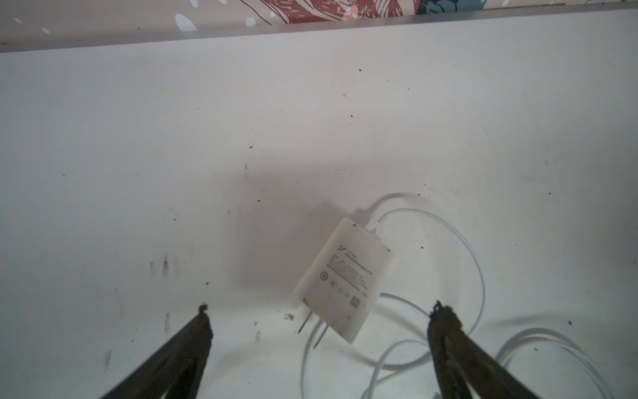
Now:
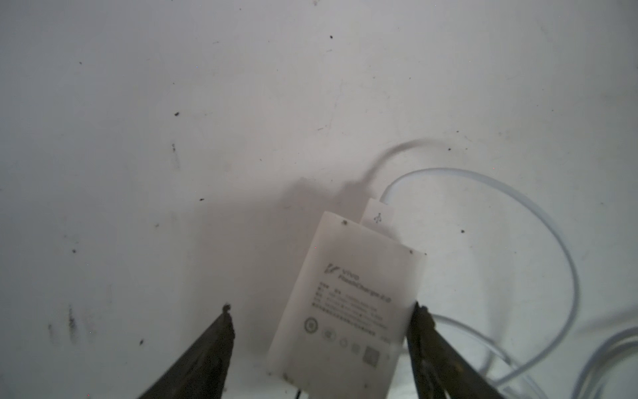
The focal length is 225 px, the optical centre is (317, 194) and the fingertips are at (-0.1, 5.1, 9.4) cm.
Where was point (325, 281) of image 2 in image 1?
[336, 254]
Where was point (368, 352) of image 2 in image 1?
[353, 299]
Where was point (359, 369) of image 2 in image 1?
[346, 307]
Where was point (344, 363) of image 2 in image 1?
[339, 301]
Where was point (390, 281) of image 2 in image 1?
[374, 263]
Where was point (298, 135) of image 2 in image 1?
[326, 172]
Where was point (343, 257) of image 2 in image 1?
[349, 244]
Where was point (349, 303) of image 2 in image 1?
[348, 269]
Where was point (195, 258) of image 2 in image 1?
[250, 236]
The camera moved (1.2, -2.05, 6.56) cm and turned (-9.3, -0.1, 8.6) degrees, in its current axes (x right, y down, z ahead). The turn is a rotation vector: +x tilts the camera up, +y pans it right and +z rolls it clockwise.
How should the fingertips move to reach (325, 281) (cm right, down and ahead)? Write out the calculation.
In image 1: (336, 254)
Lens distortion: small
Corrected for the turn = (336, 254) rotated by (9.3, 0.1, -8.6) degrees = (342, 213)
Disparity in y = 213 - 281 = -68 px
Pixels from centre = 213 - 194 = 19 px
Depth = (focal length * move down - pixels from centre * move ahead) / disparity = (225 * (-2.05) - 19 * 6.56) / (-68) = (-461.25 - 124.64) / (-68) = -585.89 / (-68) = 8.6 cm
Right of the camera ≈ 0.3 cm
Down from the camera ≈ 3.1 cm
From the fingertips = (right, down, depth) - fingertips = (0.3, 3.1, 8.6) - (-0.1, 5.1, 9.4) = (0.4, -2.0, -0.8) cm
Between the fingers? no
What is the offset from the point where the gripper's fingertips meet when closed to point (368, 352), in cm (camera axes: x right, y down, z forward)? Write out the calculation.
In image 1: (353, 299)
Lens distortion: small
Corrected for the turn = (353, 299) rotated by (9.3, 0.1, -8.6) degrees = (363, 251)
Disparity in y = 251 - 352 = -101 px
Pixels from centre = 251 - 194 = 57 px
Depth = (focal length * move down - pixels from centre * move ahead) / disparity = (225 * (-2.05) - 57 * 6.56) / (-101) = (-461.25 - 373.92) / (-101) = -835.17 / (-101) = 8.3 cm
Right of the camera ≈ 1.9 cm
Down from the camera ≈ 5.4 cm
From the fingertips = (right, down, depth) - fingertips = (1.9, 5.4, 8.3) - (-0.1, 5.1, 9.4) = (2.0, 0.3, -1.1) cm
Between the fingers? yes
